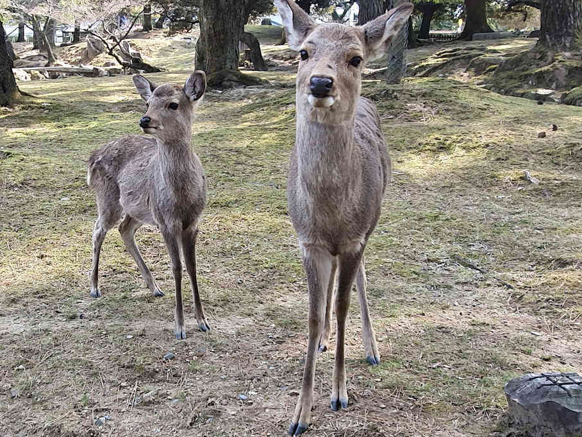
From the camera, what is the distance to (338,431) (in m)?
2.75

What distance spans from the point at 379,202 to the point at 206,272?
1.97 meters

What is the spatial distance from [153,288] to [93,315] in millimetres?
497

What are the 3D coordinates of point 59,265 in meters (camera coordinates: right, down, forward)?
(-1.89, 0.39, 4.67)

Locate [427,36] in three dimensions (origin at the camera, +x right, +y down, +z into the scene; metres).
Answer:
(5.64, -7.48, 23.45)

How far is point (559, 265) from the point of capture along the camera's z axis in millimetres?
4403

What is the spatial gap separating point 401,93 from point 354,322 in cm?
622

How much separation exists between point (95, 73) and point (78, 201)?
1572 cm

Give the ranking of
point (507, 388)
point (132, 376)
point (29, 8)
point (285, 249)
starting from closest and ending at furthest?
point (507, 388) → point (132, 376) → point (285, 249) → point (29, 8)

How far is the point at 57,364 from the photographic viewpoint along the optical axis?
10.9ft

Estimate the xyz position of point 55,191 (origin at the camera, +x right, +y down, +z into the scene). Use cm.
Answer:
(-263, -30, 635)

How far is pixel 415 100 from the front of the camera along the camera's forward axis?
9.00 m

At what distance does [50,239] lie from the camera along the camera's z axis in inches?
203

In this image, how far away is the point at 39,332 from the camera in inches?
145

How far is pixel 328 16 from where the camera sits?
102 feet

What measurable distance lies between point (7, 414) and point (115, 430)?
0.59 metres

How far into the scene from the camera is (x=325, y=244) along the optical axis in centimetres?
278

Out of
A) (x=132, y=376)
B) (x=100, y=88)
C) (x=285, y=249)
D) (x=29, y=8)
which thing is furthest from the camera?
(x=29, y=8)

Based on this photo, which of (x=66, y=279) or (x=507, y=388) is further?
(x=66, y=279)

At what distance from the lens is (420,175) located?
6.84 m

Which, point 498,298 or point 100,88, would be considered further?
point 100,88

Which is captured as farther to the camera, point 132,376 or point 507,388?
point 132,376

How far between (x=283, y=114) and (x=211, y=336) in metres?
6.40
